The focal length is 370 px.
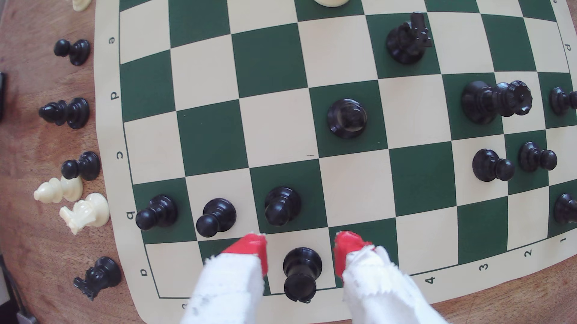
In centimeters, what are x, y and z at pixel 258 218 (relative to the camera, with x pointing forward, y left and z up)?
(19.8, 2.4, -2.6)

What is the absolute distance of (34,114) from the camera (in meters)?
0.199

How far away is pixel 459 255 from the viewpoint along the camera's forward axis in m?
0.196

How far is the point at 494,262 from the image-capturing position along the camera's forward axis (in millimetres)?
195

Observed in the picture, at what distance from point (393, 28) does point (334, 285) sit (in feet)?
0.484

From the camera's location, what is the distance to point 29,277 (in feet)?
0.713

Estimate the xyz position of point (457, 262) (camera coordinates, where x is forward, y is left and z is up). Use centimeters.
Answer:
(19.6, -9.1, -5.5)

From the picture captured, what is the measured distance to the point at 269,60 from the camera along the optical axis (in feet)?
0.620

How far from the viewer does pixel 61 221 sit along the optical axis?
0.207 metres

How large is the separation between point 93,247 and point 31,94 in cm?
12.8

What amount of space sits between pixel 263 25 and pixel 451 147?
122 mm

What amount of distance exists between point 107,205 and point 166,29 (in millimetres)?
114

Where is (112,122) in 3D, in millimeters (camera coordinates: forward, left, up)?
(196, 116, 29)

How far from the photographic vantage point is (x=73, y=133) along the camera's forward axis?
19.9cm

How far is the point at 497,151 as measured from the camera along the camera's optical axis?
0.189 meters

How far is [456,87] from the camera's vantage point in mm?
186

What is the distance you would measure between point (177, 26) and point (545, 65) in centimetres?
23.2

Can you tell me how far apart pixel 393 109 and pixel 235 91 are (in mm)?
84
